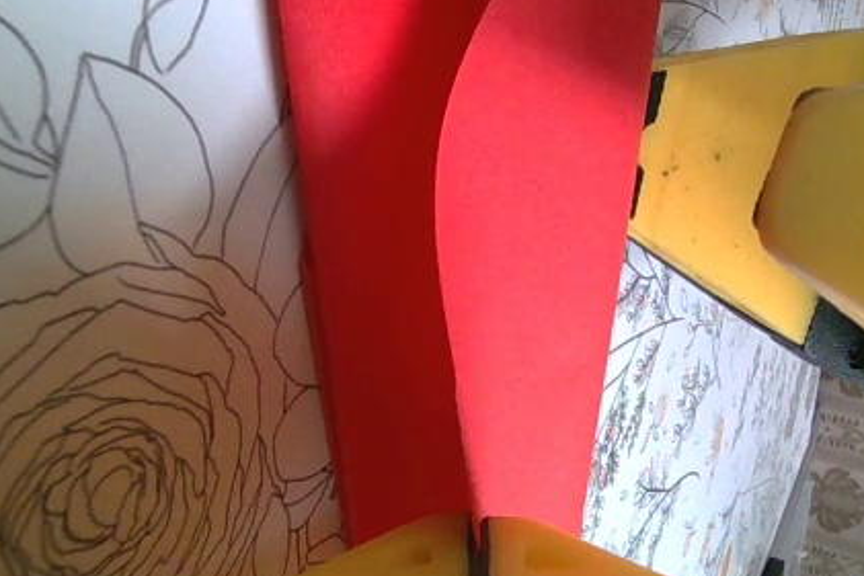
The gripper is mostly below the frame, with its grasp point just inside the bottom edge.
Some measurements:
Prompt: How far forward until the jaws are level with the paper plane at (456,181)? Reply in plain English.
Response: Looking down the gripper's axis, the fingertips are behind the paper plane at (456,181) by 2.0 cm.

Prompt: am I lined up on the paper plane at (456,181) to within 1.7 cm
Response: no

